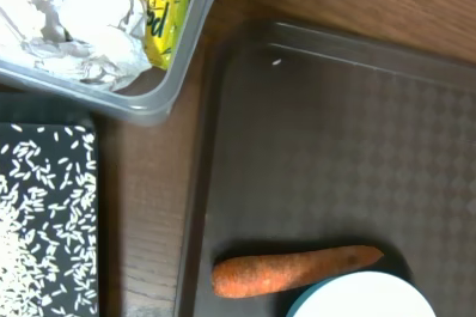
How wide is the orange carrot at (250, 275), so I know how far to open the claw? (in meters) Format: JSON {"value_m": 0.023}
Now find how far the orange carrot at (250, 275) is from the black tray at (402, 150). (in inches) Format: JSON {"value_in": 6.4}
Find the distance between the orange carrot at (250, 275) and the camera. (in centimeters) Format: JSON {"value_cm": 26.4}
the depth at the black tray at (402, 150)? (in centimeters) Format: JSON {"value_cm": 32.2}
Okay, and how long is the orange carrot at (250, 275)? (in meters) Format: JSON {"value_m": 0.127}
